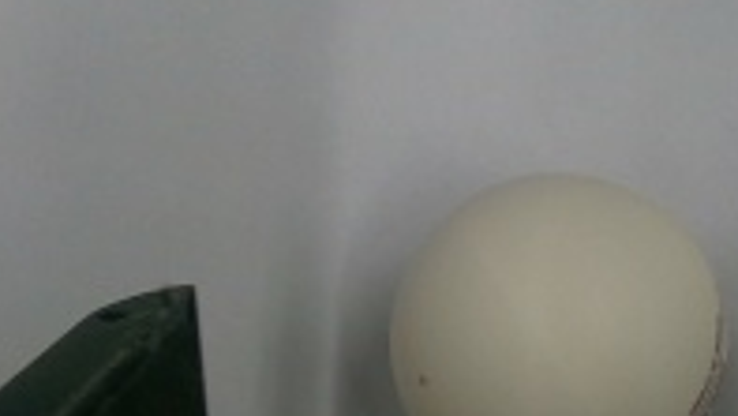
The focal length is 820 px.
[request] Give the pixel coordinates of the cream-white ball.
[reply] column 556, row 339
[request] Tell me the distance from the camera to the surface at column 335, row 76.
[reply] 13.4 centimetres.
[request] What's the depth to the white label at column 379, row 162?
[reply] Not found.
